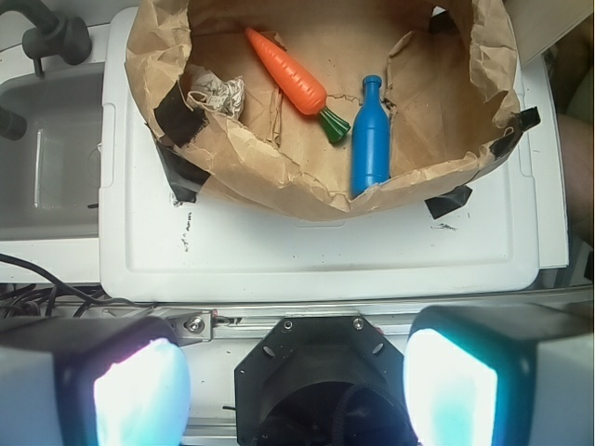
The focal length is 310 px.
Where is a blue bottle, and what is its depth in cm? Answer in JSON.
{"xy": [370, 163], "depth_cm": 25.4}
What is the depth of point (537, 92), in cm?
28.0
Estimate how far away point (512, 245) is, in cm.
27.2
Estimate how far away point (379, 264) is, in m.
0.275
